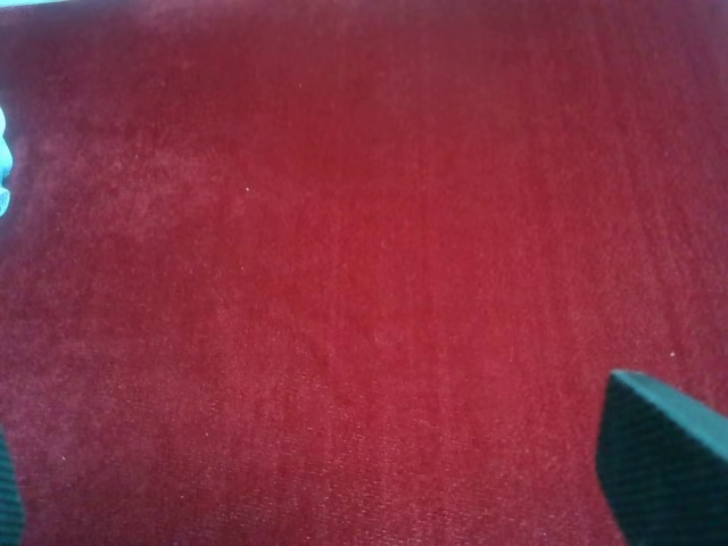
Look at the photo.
In terms of distance to the camera, which is greater: point (224, 197) or point (16, 446)?
Point (224, 197)
